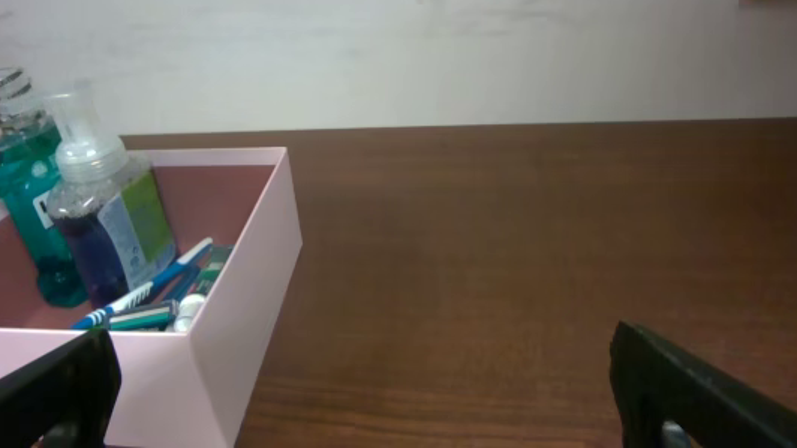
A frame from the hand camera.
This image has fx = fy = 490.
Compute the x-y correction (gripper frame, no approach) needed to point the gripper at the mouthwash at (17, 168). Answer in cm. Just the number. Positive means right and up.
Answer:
-22.2, -5.6
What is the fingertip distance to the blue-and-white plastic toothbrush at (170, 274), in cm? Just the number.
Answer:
31.7
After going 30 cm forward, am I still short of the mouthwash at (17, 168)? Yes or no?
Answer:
no
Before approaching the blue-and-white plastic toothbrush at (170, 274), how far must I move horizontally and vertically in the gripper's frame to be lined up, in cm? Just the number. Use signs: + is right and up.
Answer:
-14.2, -15.5
